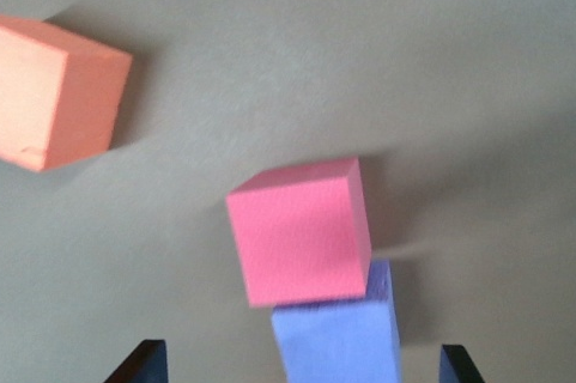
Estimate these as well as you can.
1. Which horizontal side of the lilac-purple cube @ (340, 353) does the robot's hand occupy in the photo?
left
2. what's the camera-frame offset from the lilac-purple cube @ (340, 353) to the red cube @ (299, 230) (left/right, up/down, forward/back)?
left: 0.020 m, up: 0.065 m, back: 0.015 m
